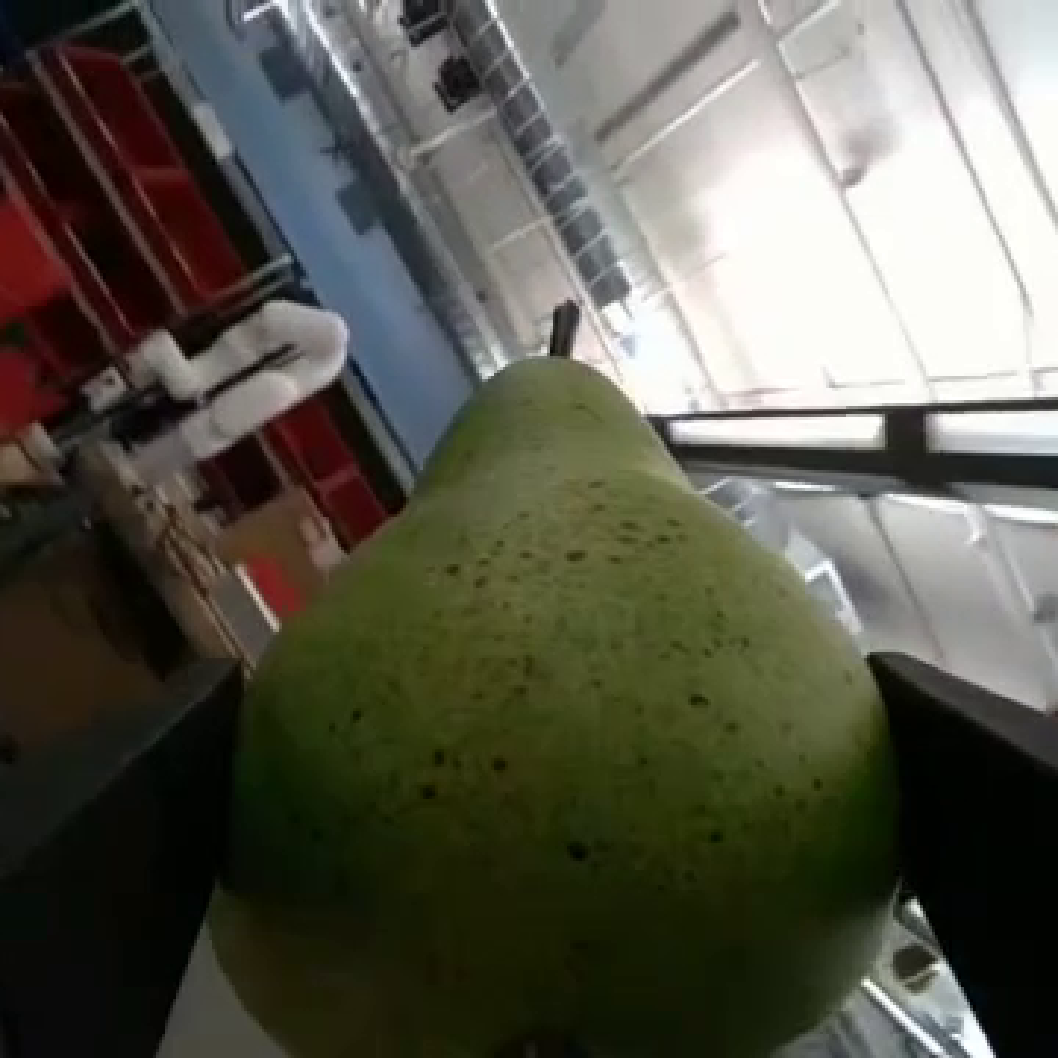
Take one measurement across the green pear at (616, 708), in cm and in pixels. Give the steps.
True size: about 6.1 cm
Endpoints: (245, 708), (880, 708)
Size in pixels = 880 - 245 = 635 px
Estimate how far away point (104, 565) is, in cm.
234.5
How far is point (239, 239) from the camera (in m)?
4.584
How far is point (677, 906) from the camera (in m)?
0.080
